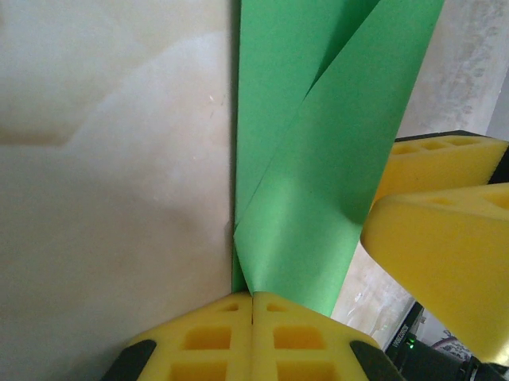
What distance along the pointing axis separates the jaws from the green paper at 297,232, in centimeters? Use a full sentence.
The remaining forward travel before the fingers are even with the green paper at 297,232 is 0.8 cm.
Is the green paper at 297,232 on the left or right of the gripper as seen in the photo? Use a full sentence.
To line up with the green paper at 297,232, the gripper must shift right.
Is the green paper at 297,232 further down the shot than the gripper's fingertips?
No.
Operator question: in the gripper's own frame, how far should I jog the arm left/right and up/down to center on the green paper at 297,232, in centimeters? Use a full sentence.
The alignment correction needed for the green paper at 297,232 in the gripper's own frame is 1.3 cm to the right and 2.2 cm up.
